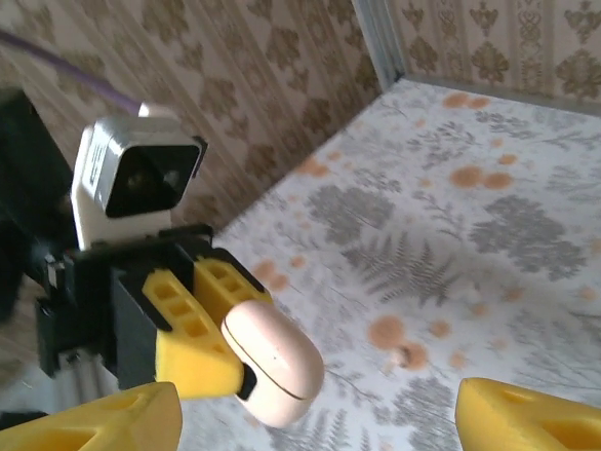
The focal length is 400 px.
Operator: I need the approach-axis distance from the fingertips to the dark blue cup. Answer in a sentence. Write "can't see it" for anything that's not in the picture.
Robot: can't see it
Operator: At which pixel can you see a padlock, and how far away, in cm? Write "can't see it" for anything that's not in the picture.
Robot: can't see it
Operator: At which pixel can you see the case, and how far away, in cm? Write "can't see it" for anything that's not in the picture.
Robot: (275, 360), 16.0 centimeters
